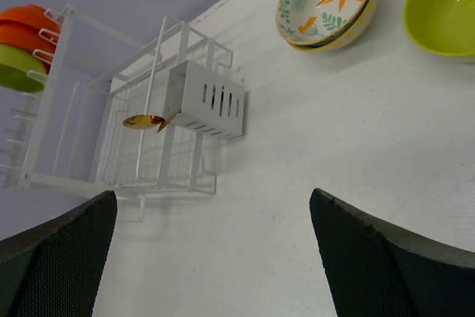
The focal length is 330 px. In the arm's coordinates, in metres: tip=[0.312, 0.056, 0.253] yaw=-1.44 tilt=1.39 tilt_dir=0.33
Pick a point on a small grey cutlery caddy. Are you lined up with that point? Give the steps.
Small grey cutlery caddy: at (206, 98)
Where the gripper would land, going straight down: (413, 240)
Error right in the image ≈ -0.186 m
Error up in the image ≈ 0.204 m
Image right, in the arm's axes = (cos(yaw), sin(yaw)) = (cos(-1.44), sin(-1.44)) = (0.130, -0.991)
Image up, in the arm's axes = (-sin(yaw), cos(yaw)) = (0.991, 0.130)
Move = error right × image right + error up × image up = -0.186 × (0.130, -0.991) + 0.204 × (0.991, 0.130) = (0.178, 0.211) m
Target = tip + move = (0.312, 0.056) + (0.178, 0.211) = (0.490, 0.267) m
Length of the move = √(0.178² + 0.211²) = 0.276 m
Lined up (within 0.02 m)? 0.276 ≥ 0.02, so no
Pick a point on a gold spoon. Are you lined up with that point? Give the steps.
Gold spoon: at (145, 121)
Where the gripper would land, going straight down: (413, 240)
Error right in the image ≈ -0.208 m
Error up in the image ≈ 0.147 m
Image right, in the arm's axes = (cos(yaw), sin(yaw)) = (cos(-1.44), sin(-1.44)) = (0.130, -0.991)
Image up, in the arm's axes = (-sin(yaw), cos(yaw)) = (0.991, 0.130)
Move = error right × image right + error up × image up = -0.208 × (0.130, -0.991) + 0.147 × (0.991, 0.130) = (0.119, 0.225) m
Target = tip + move = (0.312, 0.056) + (0.119, 0.225) = (0.431, 0.281) m
Length of the move = √(0.119² + 0.225²) = 0.255 m
Lined up (within 0.02 m)? 0.255 ≥ 0.02, so no
